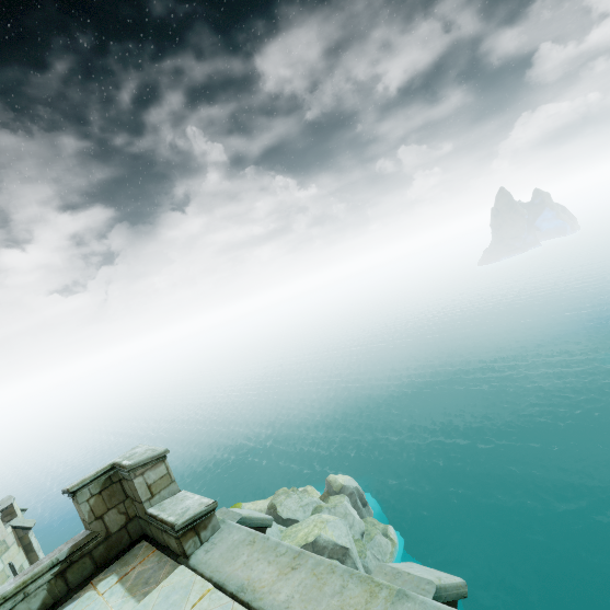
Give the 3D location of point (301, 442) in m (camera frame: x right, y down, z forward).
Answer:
(-0.63, 29.01, 71.96)

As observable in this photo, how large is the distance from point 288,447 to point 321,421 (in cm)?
1131

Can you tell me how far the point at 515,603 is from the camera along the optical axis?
3057 centimetres

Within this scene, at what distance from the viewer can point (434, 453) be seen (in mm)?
48596

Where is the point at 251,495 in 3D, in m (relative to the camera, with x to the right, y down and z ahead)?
(-9.18, 33.02, 59.39)

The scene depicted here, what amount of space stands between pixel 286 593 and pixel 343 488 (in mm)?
32723

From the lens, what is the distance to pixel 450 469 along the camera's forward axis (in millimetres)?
44848

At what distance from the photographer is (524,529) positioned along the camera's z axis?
37.3 metres

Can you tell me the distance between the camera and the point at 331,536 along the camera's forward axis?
23.9 metres

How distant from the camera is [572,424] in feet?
158

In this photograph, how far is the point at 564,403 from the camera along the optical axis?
51453mm

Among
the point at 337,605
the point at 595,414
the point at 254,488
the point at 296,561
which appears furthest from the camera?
the point at 254,488

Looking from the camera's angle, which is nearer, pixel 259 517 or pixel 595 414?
pixel 259 517

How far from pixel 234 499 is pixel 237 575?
65.2m

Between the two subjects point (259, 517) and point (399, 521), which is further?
point (399, 521)

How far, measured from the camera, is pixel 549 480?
137 feet

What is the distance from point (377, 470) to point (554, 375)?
123ft

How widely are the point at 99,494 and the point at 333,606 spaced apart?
4251mm

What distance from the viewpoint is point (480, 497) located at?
39943 mm

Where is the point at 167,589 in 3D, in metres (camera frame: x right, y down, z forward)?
(-1.77, 3.68, 4.42)

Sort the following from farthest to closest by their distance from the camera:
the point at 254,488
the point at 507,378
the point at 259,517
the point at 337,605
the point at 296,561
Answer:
the point at 507,378, the point at 254,488, the point at 259,517, the point at 296,561, the point at 337,605

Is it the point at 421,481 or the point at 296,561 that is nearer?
the point at 296,561

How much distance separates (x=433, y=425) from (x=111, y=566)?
206ft
